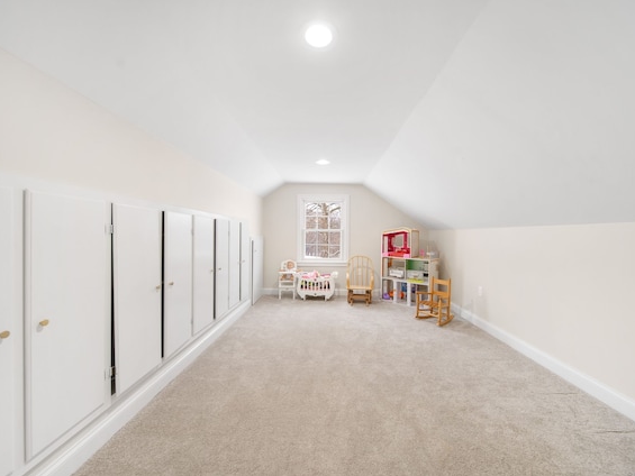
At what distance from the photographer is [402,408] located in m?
1.94

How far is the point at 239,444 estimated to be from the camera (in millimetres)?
1623

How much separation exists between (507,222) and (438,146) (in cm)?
130

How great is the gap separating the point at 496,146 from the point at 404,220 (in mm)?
3754

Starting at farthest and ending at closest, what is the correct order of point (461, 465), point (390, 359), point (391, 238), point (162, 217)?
point (391, 238), point (390, 359), point (162, 217), point (461, 465)

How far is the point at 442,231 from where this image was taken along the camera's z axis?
4.94 meters

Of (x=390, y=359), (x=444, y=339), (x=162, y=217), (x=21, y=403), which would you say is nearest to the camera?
(x=21, y=403)

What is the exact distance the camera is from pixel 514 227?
9.92 feet

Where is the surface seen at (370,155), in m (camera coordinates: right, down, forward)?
(0.70, -1.08, 3.61)

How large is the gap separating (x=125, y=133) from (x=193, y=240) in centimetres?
110

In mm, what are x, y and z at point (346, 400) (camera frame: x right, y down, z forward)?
(220, 1201, 2042)

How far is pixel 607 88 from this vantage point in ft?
4.03

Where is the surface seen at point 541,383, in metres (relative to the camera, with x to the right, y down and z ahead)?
(1.86, 1.21, 2.23)

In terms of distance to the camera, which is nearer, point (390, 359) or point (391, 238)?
point (390, 359)

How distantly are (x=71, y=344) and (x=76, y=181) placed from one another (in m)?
0.85

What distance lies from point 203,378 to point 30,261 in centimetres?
159

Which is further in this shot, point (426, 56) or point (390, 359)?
point (390, 359)

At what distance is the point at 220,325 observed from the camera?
3.39 metres

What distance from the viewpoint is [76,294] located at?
1487mm

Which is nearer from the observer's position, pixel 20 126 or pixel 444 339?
pixel 20 126

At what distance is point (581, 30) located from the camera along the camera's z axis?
111 centimetres

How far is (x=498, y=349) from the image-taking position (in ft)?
9.55

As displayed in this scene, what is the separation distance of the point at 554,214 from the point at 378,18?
2.21m
